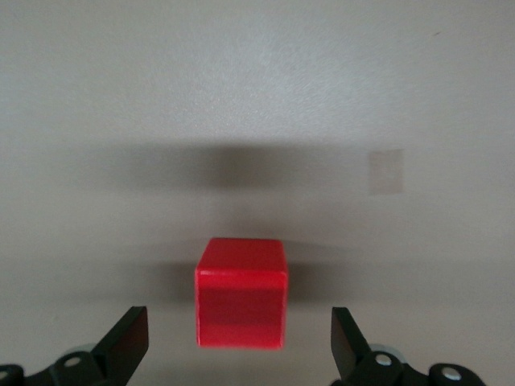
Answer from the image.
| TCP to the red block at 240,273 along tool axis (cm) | 0.8 |
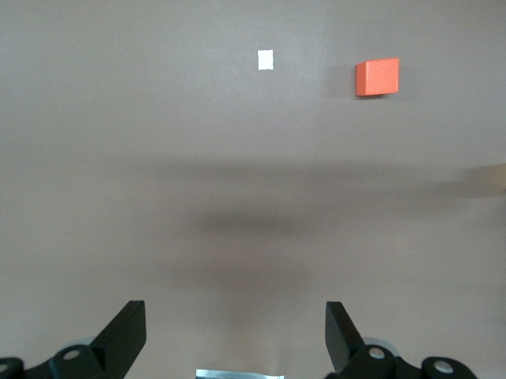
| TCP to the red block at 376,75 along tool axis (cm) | 31.3 |
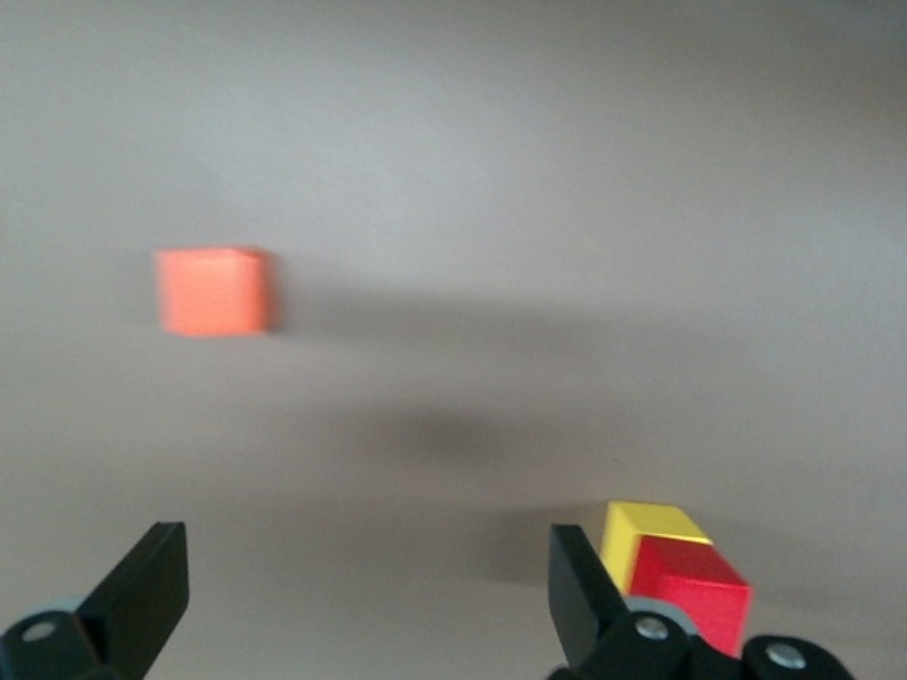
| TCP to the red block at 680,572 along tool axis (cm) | 17.4 |
